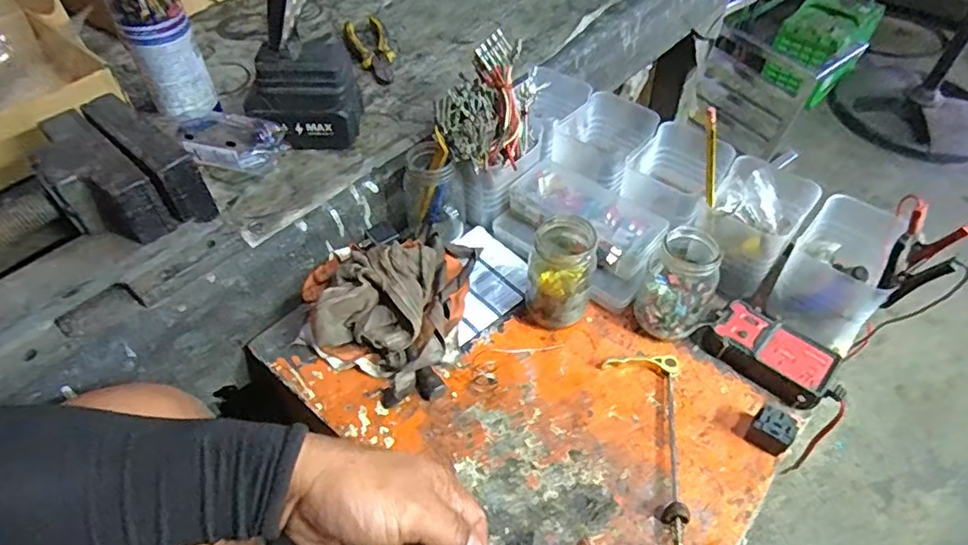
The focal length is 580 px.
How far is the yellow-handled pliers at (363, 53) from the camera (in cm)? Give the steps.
Edges: (351, 22), (379, 84)
Actual size parallel to the image plane ≈ 8.9 cm
Size in pixels = sqrt((379 - 351)^2 + (84 - 22)^2) = 68 px
Depth = focal length * actual size / size in pixels = 580 * 8.9 / 68 = 75.9 cm
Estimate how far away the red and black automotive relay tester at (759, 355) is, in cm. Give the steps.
Edges: (702, 322), (840, 399)
Actual size parallel to the image plane ≈ 14.7 cm
Size in pixels = sqrt((840 - 702)^2 + (399 - 322)^2) = 158 px
Depth = focal length * actual size / size in pixels = 580 * 14.7 / 158 = 54.0 cm
